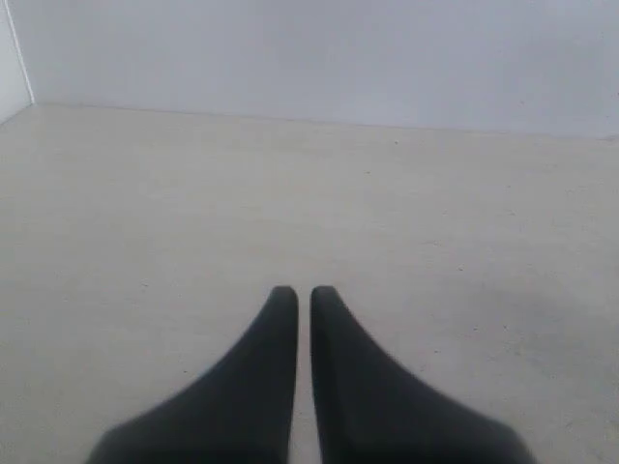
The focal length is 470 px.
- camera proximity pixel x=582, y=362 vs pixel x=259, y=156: pixel x=582, y=362
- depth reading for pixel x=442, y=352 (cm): 33.1
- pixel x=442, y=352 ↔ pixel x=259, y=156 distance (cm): 31.5
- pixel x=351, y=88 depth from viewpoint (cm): 61.4
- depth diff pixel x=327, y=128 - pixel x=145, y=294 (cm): 27.3
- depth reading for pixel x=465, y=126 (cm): 64.3
